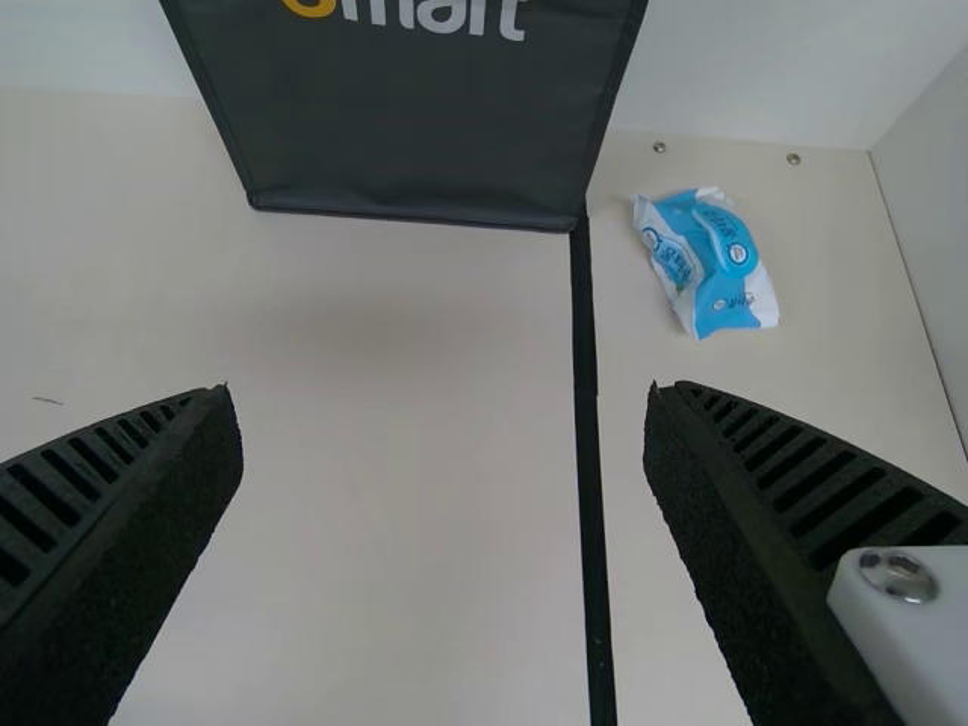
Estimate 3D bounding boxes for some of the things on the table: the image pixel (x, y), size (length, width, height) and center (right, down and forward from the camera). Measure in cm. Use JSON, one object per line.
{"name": "blue and white packet", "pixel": [705, 259], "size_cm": [13.1, 8.5, 6.8], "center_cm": [18.4, -8.7, 49.4]}

